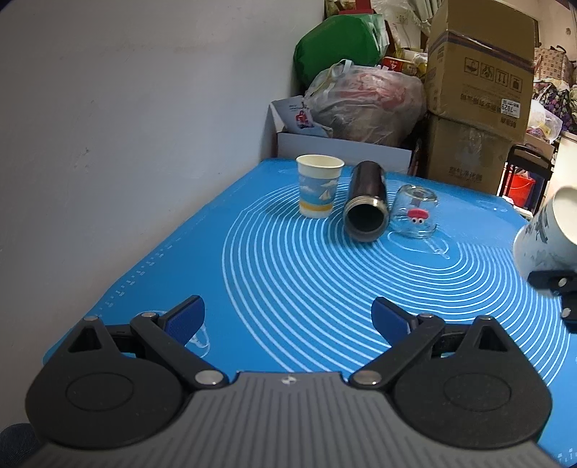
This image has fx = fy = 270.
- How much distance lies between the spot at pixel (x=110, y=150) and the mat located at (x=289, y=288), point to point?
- 0.259 metres.
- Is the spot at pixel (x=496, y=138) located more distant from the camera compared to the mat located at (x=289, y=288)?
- Yes.
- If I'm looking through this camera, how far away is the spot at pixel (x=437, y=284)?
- 0.285 metres.
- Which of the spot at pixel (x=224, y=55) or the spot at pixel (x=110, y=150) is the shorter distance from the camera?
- The spot at pixel (x=110, y=150).
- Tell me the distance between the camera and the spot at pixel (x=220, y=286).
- 0.274 metres.
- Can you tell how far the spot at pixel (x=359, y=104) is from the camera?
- 0.675 metres.
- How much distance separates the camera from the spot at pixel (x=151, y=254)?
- 0.316 metres.
